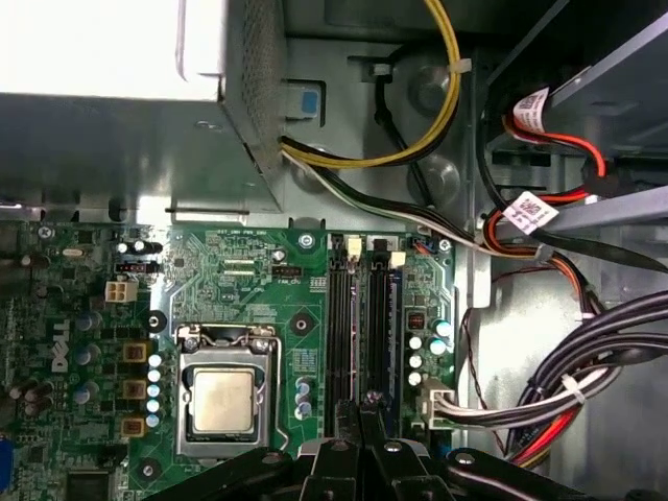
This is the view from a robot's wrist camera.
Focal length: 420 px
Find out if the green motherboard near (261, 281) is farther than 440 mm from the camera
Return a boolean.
false

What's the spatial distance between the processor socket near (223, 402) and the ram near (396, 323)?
Around 94 mm.

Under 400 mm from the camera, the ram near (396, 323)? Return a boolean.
true

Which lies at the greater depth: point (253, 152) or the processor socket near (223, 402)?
The processor socket near (223, 402).

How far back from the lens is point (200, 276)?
It's about 212 mm away.

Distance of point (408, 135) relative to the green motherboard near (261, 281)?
roughly 114 mm

